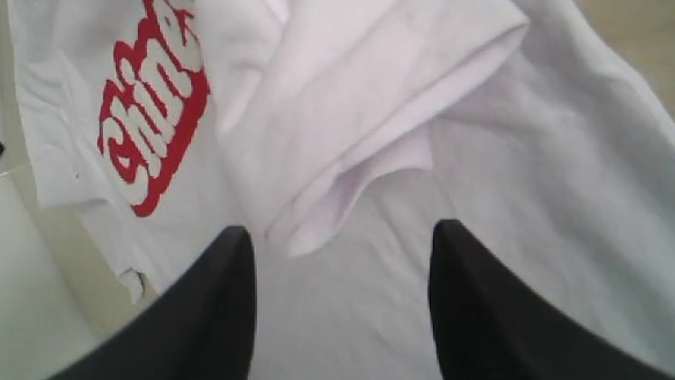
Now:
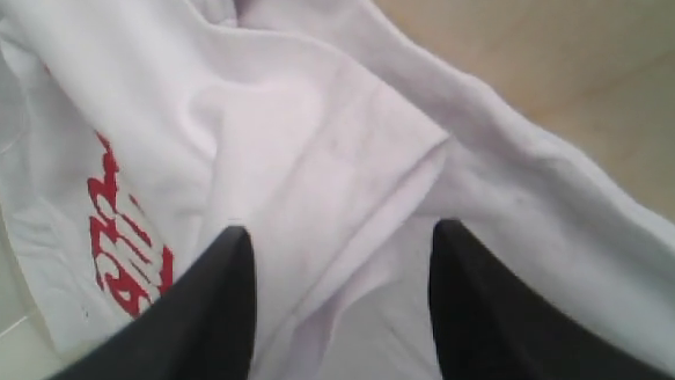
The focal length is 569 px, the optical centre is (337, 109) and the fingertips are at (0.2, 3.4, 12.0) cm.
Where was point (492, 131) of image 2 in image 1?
[563, 45]
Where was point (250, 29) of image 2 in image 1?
out of view
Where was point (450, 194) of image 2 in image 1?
[500, 103]
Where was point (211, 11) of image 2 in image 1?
out of view
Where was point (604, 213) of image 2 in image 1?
[649, 137]
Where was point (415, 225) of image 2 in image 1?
[451, 130]
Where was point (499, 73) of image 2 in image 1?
out of view
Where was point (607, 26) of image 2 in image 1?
out of view
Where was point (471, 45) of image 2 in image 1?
out of view
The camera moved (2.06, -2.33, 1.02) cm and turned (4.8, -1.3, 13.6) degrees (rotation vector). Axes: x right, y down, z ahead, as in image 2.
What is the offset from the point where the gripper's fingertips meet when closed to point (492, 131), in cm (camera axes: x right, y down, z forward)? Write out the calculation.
In image 1: (563, 45)
Lens distortion: small
Corrected for the turn = (563, 45) rotated by (-4.8, 1.3, -13.6) degrees = (560, 39)
Parallax in y = 39 - 131 = -92 px
Pixels from centre = 39 - 109 = -70 px
Depth = (focal length × move down - pixels from centre × move ahead) / parallax = (569 × (-2.33) - (-70) × 1.02) / (-92) = (-1325.77 - (-71.4)) / (-92) = -1254.37 / (-92) = 13.6 cm
Right of the camera = (x - centre x) × depth / focal length = (492 - 337) × 13.6 / 569 = 3.7 cm
Down from the camera = (y - centre y) × depth / focal length = (131 - 109) × 13.6 / 569 = 0.5 cm
From the fingertips = (right, down, depth) - fingertips = (3.7, 0.5, 13.6) - (0.2, 3.4, 12.0) = (3.5, -2.9, 1.6) cm
Between the fingers? no
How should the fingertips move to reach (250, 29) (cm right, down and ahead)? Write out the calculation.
In image 1: out of view, so can't triangulate
Estimated depth ≈ 16.9 cm
Right of the camera = (x - centre x) × depth / focal length = (250 - 337) × 16.9 / 569 = -2.6 cm
Down from the camera = (y - centre y) × depth / focal length = (29 - 109) × 16.9 / 569 = -2.4 cm
From the fingertips = (right, down, depth) - fingertips = (-2.6, -2.4, 16.9) - (0.2, 3.4, 12.0) = (-2.8, -5.8, 4.9) cm
Between the fingers? no
